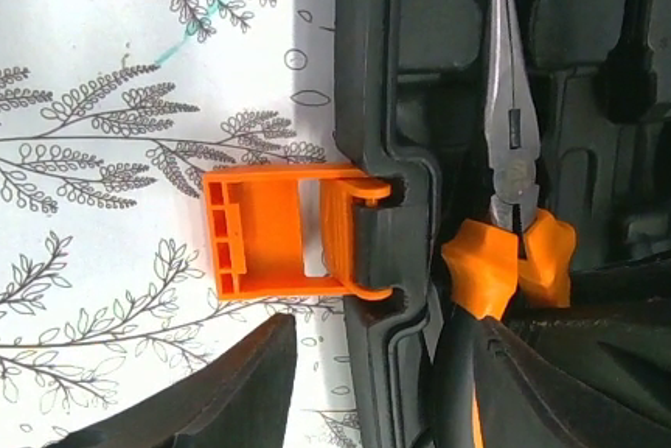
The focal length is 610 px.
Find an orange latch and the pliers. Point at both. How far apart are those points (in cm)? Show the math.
Orange latch: pixel (253, 199), depth ≈ 16.7 cm
Pliers: pixel (522, 249), depth ≈ 17.7 cm
Offset across the image ≈ 7.7 cm
Depth offset = 17.7 − 16.7 = 1.0 cm
Straight-line distance = √(offset across the image² + depth offset²) = √(7.7² + 1.0²) = 7.8 cm
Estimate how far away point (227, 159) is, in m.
0.165
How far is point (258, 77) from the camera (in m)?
0.162
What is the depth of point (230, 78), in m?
0.159
